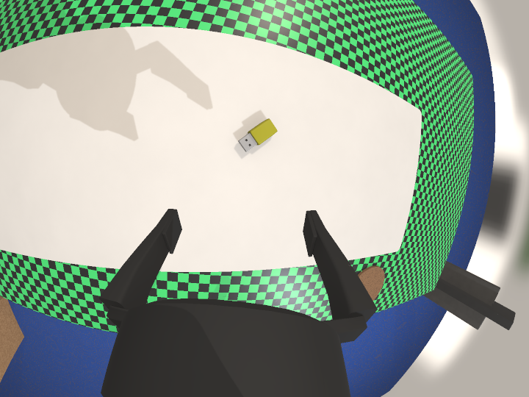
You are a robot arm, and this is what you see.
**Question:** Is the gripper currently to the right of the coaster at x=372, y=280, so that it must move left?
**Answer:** No

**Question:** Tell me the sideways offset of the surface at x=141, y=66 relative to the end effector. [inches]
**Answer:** Left: 3.6 in

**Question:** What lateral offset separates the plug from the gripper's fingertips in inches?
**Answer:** Right: 0.4 in

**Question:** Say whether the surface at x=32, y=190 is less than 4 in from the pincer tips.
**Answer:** No

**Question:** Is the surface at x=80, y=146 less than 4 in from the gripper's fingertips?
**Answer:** No

